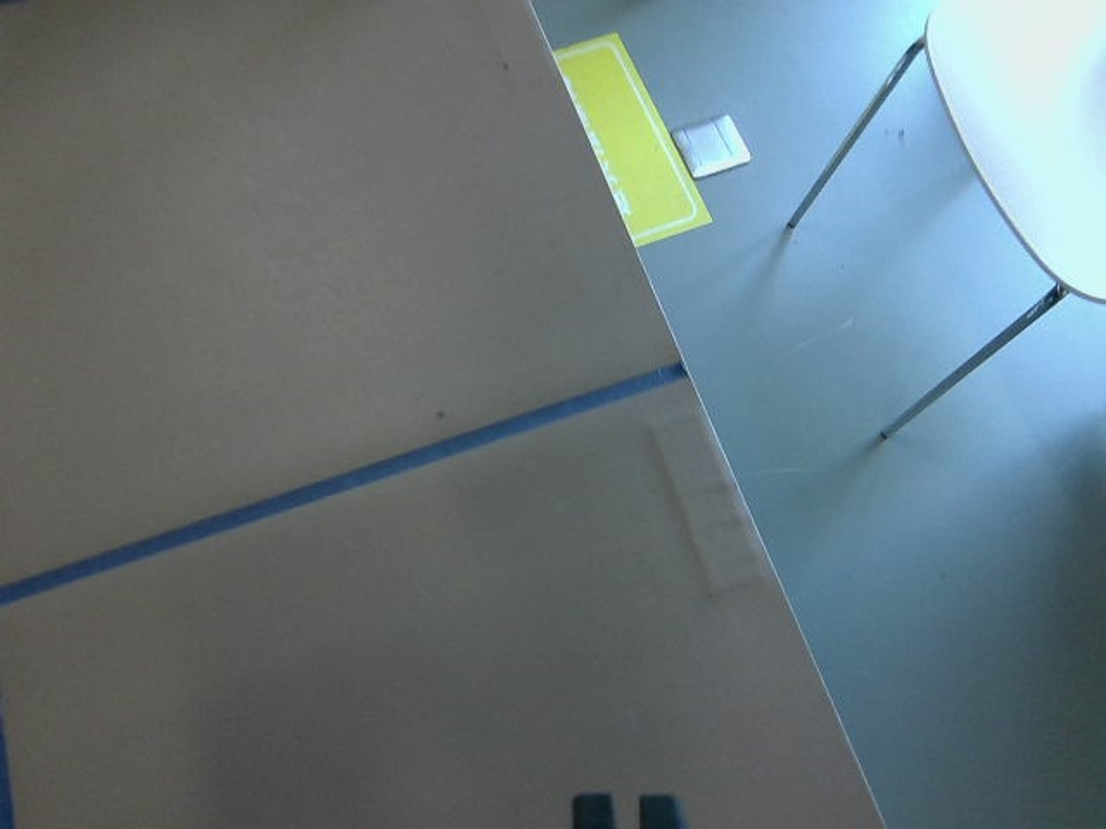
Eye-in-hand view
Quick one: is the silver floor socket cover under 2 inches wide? No
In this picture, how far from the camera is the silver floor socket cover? About 63.0 inches
